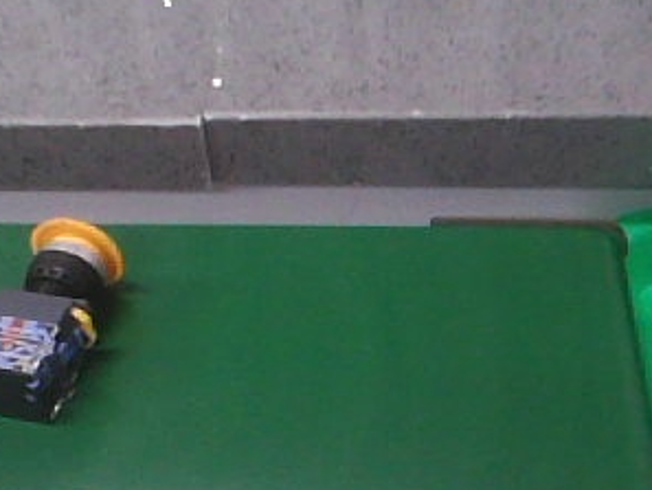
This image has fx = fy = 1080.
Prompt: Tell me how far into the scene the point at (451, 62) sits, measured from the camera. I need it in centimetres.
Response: It's about 51.2 centimetres away.

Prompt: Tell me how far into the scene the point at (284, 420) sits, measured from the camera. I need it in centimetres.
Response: It's about 38.4 centimetres away.

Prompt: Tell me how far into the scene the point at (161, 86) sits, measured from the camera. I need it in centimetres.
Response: It's about 50.9 centimetres away.

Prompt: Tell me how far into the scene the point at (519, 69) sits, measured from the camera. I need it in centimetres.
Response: It's about 50.3 centimetres away.

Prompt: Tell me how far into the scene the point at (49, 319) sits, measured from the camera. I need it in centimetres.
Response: It's about 38.8 centimetres away.

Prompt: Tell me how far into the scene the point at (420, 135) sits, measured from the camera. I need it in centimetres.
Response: It's about 48.5 centimetres away.

